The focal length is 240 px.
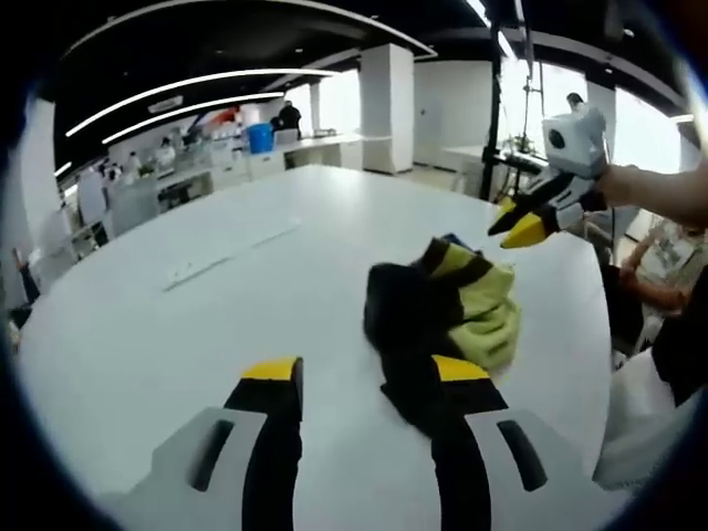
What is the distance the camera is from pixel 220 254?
1.208 ft

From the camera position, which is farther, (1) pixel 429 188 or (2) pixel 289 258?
(1) pixel 429 188

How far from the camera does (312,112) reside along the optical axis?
512.0cm

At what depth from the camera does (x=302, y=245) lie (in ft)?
1.290

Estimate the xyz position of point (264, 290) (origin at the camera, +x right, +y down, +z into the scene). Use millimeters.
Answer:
(-131, 39, 292)

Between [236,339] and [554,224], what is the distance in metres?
0.362

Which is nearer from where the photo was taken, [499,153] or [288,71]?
[499,153]

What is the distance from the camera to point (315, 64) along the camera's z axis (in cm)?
406.8

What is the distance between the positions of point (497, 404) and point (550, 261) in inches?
15.82

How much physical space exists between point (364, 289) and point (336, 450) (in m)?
0.194

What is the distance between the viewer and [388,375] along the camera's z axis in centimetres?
17.5

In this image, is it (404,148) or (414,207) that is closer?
(414,207)

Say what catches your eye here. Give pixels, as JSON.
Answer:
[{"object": "white round table", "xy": [166, 332]}]

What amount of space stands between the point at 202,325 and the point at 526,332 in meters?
0.384

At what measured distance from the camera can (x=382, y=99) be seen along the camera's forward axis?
3615mm

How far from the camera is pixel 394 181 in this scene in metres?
0.736

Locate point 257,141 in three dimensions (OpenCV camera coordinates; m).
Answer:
(-1.172, -1.316, 2.154)

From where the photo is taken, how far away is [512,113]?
2.742 m
